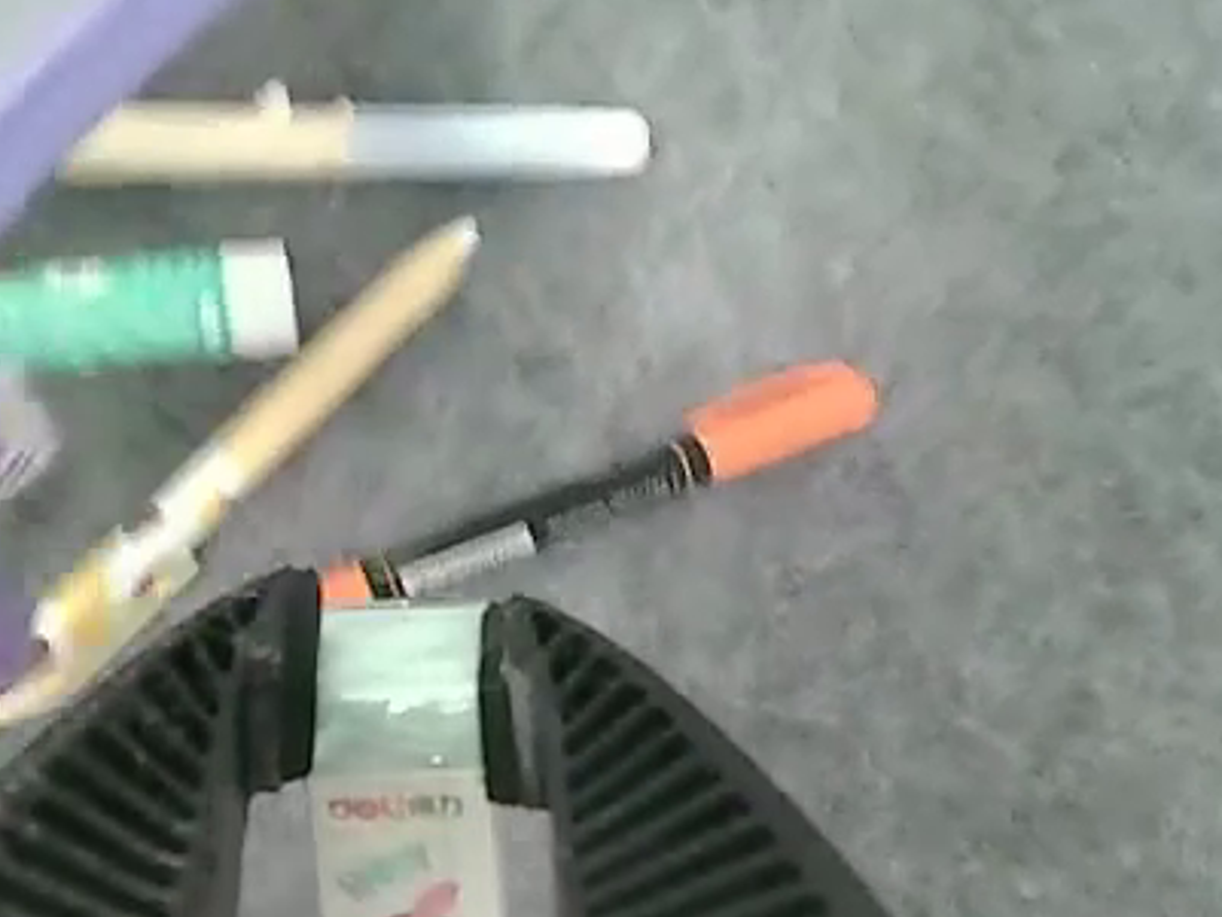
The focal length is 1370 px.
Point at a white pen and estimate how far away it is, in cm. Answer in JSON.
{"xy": [376, 141], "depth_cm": 27.8}
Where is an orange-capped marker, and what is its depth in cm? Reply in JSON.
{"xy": [626, 476], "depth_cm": 28.9}
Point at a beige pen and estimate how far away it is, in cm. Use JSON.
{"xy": [263, 421], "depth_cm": 27.1}
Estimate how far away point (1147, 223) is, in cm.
31.7
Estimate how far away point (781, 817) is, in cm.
9.8
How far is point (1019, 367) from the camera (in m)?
0.309
